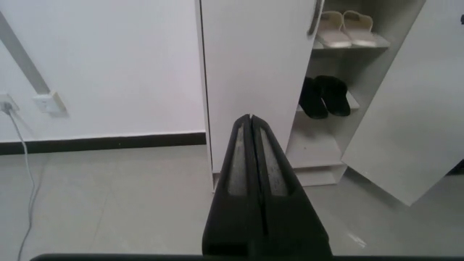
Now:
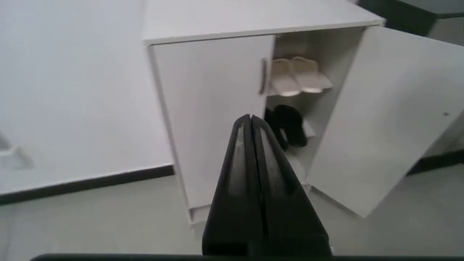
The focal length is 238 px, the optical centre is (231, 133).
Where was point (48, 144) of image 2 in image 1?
[84, 93]
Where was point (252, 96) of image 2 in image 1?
[299, 40]
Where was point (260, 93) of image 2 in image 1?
[309, 34]
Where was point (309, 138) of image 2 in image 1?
[352, 110]
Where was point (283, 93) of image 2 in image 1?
[331, 44]
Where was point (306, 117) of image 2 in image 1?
[351, 87]
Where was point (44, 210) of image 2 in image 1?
[75, 162]
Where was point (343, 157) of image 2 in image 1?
[391, 130]
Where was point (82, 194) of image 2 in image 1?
[110, 152]
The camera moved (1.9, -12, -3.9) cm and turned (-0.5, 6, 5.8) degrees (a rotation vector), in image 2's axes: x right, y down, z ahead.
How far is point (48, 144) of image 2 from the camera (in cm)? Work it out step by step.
Same point in image 1: (84, 93)
Lens distortion: small
Without the rotation = (84, 93) rotated by (0.5, -6, -5.8) degrees = (43, 105)
Disparity in y = 105 - 144 = -39 px
Pixels from centre = 105 - 133 = -28 px
Depth = (focal length * move down - pixels from centre * move ahead) / disparity = (238 * (-12) - (-28) * (-3.9)) / (-39) = (-2856 - 109.2) / (-39) = -2965.2 / (-39) = 76.0 cm
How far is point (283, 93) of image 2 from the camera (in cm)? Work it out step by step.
Same point in image 1: (331, 44)
Lens distortion: small
Without the rotation = (331, 44) rotated by (0.5, -6, -5.8) degrees = (294, 37)
Disparity in y = 37 - 93 = -56 px
Pixels from centre = 37 - 133 = -96 px
Depth = (focal length * move down - pixels from centre * move ahead) / disparity = (238 * (-12) - (-96) * (-3.9)) / (-56) = (-2856 - 374.4) / (-56) = -3230.4 / (-56) = 57.7 cm
